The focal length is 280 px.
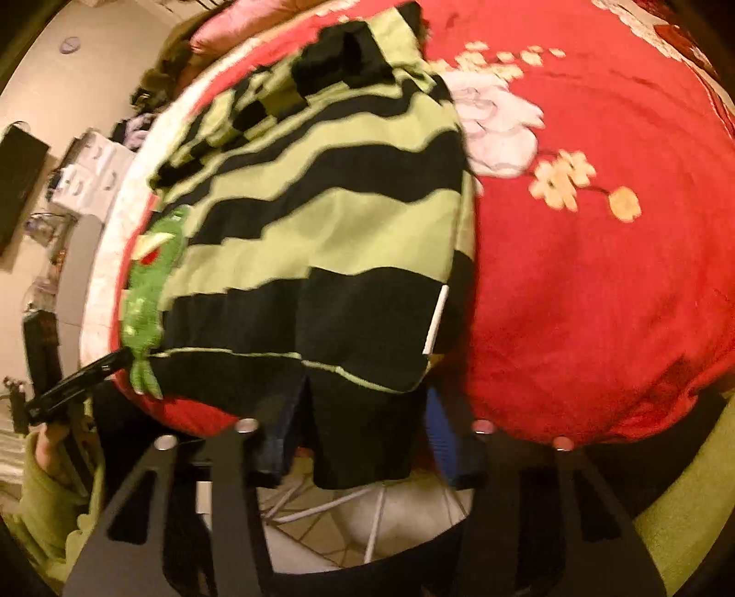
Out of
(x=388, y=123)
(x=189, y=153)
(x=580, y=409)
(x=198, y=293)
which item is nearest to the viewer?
(x=580, y=409)

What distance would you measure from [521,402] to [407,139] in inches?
5.62

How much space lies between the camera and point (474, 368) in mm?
108

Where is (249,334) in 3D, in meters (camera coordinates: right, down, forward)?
(-0.069, 0.019, 0.158)

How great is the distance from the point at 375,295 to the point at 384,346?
1.9cm

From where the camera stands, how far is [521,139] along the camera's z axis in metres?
0.120

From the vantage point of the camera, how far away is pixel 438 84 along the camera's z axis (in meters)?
0.155

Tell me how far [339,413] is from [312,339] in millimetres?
32

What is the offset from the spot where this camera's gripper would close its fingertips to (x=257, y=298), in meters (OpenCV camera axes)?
(-0.066, -0.039, 0.031)

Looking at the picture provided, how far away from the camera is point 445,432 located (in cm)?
7.6

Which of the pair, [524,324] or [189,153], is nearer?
[524,324]

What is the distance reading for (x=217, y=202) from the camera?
209 millimetres

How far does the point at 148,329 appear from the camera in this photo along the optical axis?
0.699 feet

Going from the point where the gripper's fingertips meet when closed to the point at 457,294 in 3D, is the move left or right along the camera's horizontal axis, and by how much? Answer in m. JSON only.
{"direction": "right", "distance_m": 0.035}

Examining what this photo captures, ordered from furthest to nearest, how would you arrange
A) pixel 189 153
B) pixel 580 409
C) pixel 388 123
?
pixel 189 153, pixel 388 123, pixel 580 409

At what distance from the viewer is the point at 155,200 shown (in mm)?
343

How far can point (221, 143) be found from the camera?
26.0 cm

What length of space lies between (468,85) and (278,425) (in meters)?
0.234

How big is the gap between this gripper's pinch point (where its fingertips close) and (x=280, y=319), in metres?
0.059

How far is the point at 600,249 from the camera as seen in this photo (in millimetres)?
90

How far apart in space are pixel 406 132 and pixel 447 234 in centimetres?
7.6

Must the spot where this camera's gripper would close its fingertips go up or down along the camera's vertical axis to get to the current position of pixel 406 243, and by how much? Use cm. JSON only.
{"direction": "up", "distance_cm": 6.1}

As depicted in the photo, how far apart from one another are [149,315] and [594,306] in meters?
0.333

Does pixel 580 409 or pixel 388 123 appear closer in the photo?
pixel 580 409

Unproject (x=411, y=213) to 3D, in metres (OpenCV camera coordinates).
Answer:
(0.021, -0.040, 0.121)

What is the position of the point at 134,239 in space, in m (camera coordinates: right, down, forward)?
(-0.369, -0.102, 0.329)
